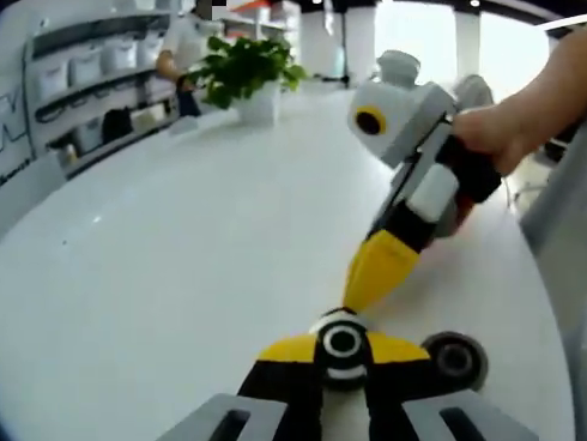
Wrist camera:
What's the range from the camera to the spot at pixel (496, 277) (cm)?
15.1 centimetres

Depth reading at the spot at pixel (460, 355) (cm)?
9.4 centimetres

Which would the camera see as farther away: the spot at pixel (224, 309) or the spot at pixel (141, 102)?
the spot at pixel (141, 102)

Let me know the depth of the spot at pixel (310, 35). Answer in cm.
419.9 centimetres

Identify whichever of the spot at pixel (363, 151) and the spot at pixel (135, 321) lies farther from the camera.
the spot at pixel (363, 151)

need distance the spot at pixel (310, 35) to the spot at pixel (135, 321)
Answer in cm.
557.6 centimetres

